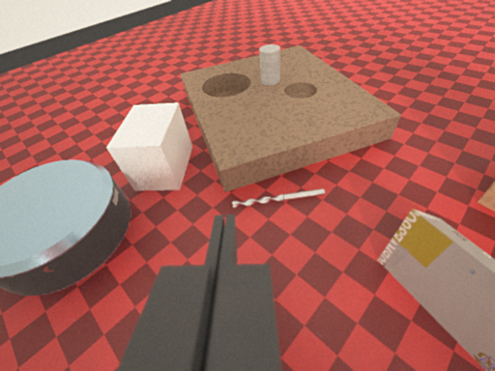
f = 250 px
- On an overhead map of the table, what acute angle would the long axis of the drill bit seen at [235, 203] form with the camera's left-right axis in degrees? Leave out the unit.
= 6
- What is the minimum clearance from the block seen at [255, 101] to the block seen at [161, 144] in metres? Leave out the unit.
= 0.012
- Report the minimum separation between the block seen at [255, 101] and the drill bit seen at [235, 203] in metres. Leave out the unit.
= 0.013
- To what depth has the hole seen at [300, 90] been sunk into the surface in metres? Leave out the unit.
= 0.010
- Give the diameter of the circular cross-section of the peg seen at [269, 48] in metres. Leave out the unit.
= 0.019
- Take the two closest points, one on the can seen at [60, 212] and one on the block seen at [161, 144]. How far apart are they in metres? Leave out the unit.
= 0.008
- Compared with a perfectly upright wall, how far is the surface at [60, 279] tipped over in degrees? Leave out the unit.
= 0
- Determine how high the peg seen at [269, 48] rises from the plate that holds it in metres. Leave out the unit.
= 0.030
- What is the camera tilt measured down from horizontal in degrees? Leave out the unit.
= 48
